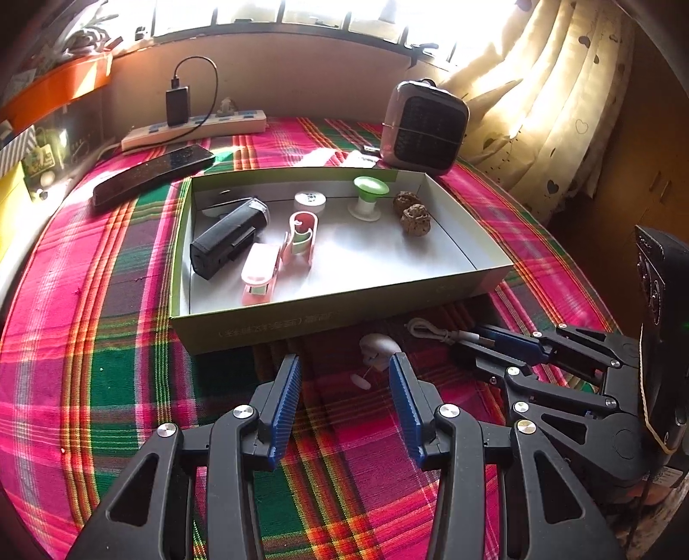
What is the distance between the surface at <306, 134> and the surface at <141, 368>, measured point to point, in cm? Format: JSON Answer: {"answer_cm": 42.1}
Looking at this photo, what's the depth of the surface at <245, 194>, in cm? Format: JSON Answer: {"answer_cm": 21.4}
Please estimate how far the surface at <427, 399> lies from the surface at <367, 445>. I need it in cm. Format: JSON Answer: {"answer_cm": 5.9}
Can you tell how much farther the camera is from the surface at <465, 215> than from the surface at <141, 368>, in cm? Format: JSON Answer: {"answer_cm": 11.3}
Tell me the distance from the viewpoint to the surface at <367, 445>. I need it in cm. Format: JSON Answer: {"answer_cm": 12.1}
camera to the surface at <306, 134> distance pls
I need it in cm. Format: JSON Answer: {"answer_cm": 39.2}
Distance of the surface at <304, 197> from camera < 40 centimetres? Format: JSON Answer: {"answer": true}
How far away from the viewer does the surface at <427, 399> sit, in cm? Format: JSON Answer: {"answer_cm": 8.3}
